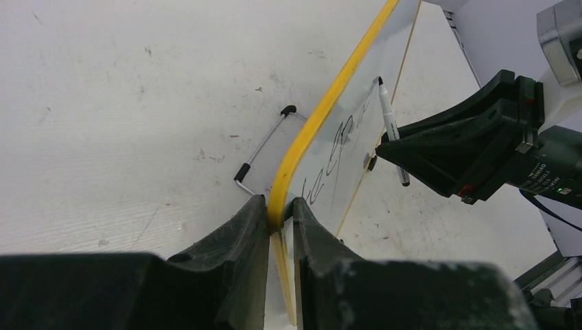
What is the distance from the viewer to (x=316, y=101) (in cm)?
49.3

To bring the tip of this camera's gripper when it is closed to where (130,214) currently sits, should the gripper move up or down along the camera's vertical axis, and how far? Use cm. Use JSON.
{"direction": "down", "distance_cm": 3.1}

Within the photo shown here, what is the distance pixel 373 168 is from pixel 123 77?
0.388 m

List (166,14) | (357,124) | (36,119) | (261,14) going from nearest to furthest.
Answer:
(357,124) < (36,119) < (166,14) < (261,14)

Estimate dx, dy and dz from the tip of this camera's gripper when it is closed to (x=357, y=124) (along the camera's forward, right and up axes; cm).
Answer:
(7.8, 5.8, 5.1)

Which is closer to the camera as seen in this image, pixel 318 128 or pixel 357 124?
pixel 318 128

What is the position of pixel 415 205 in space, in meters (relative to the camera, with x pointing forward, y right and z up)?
(0.517, 0.221, -0.064)

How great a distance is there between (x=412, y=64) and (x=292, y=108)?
0.369 m

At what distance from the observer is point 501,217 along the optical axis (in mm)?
626

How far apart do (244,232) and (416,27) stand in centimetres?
80.6

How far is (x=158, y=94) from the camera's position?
373mm

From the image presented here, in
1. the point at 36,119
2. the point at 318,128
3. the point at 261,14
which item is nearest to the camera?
the point at 318,128

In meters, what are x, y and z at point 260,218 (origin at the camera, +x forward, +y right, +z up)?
(0.112, -0.011, -0.019)

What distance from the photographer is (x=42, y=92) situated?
315 millimetres

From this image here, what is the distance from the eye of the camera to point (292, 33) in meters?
0.522

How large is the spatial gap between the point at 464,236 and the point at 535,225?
0.274 m

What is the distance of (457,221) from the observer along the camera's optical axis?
556 millimetres

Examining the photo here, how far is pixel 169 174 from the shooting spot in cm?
34.7

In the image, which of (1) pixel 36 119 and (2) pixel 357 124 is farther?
(1) pixel 36 119

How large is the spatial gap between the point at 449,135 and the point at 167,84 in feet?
1.089

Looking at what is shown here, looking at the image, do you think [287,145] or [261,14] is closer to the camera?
[287,145]

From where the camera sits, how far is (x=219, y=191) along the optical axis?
36.7 cm

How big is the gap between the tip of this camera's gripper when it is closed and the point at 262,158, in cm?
26.4

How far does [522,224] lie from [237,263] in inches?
31.35

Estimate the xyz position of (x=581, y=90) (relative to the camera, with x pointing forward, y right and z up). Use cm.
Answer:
(18.2, 18.1, 4.8)

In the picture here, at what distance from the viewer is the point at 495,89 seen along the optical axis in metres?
0.232

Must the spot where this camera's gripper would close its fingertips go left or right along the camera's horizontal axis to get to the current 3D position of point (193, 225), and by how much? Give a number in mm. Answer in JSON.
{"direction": "left", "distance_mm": 105}
